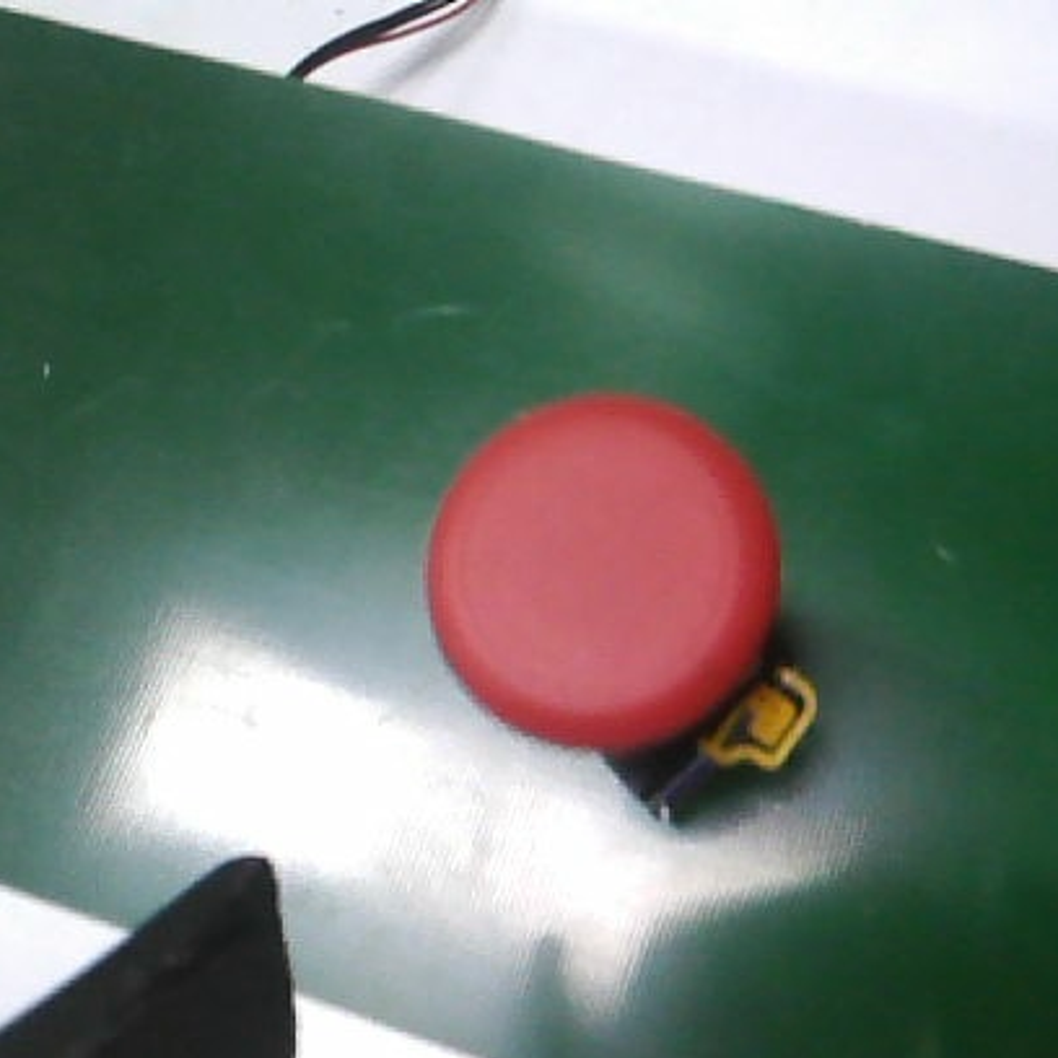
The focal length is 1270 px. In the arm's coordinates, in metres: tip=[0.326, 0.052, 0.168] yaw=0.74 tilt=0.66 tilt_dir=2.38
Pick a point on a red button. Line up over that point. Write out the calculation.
Red button: at (602, 558)
Where the gripper would land: (749, 962)
Offset right in the picture ≈ -0.012 m
Offset up in the picture ≈ 0.039 m
Picture right, in the arm's axes = (cos(yaw), sin(yaw)) = (cos(0.74), sin(0.74)) = (0.738, 0.674)
Picture up, in the arm's axes = (-sin(yaw), cos(yaw)) = (-0.674, 0.738)
Move = offset right · picture right + offset up · picture up = -0.012 · (0.738, 0.674) + 0.039 · (-0.674, 0.738) = (-0.035, 0.021) m
Target = tip + move = (0.326, 0.052) + (-0.035, 0.021) = (0.291, 0.073) m
Distance to move = √((-0.035)² + 0.021²) = 0.041 m
Already lined up (within 0.02 m)? 0.041 ≥ 0.02, so no
